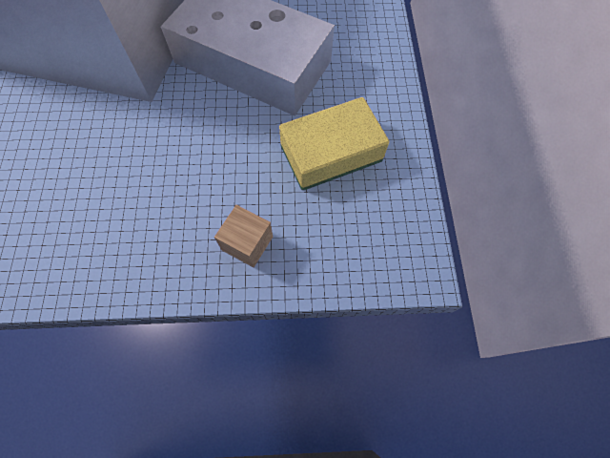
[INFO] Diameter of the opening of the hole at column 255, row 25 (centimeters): 1.3
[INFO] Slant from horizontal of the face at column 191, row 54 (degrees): 90
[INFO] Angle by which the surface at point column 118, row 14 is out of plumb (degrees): 0
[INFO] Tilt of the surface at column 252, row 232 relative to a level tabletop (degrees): 0
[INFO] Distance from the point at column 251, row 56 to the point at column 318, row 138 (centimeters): 11.6
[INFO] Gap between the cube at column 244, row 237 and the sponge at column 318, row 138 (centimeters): 5.9
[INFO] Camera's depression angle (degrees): 68
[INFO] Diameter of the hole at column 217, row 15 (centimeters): 1.3
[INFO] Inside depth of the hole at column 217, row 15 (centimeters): 0.5
